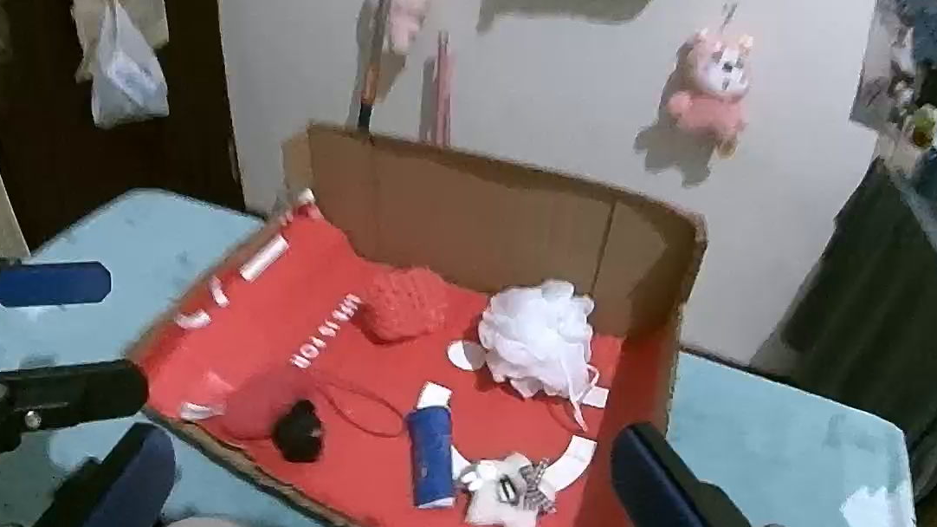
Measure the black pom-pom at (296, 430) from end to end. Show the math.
Actual size ≈ 4.0 cm
Edges: (287, 409), (311, 463)
Apparent size = √((311 - 287)² + (463 - 409)²) = 59 px
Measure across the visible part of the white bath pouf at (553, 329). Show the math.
Actual size ≈ 8.9 cm
Edges: (520, 395), (574, 290)
Apparent size = √((574 - 520)² + (395 - 290)²) = 118 px
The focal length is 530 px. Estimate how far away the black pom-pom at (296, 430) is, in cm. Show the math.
Distance = focal length × actual size / apparent size = 530 × 4.0 / 59 = 35.9 cm
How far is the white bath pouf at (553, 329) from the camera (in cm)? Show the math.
Distance = focal length × actual size / apparent size = 530 × 8.9 / 118 = 40.0 cm
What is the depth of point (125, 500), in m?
0.085
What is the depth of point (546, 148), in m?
1.241
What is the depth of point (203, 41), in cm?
146.2
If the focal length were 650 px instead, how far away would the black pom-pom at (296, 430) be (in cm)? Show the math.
Distance = focal length × actual size / apparent size = 650 × 4.0 / 59 = 44.1 cm
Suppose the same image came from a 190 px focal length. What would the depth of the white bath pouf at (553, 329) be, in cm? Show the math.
Distance = focal length × actual size / apparent size = 190 × 8.9 / 118 = 14.3 cm
